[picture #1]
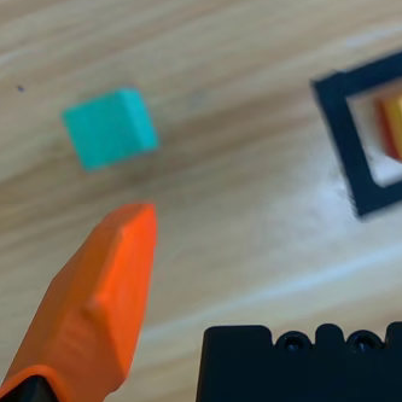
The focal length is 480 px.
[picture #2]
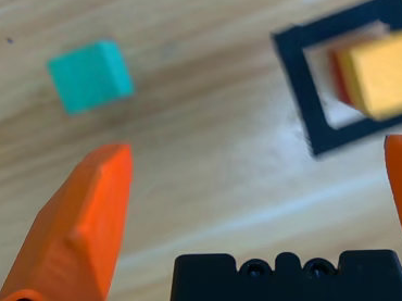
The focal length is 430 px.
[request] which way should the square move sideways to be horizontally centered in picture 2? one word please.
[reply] left
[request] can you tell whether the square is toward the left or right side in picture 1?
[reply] right
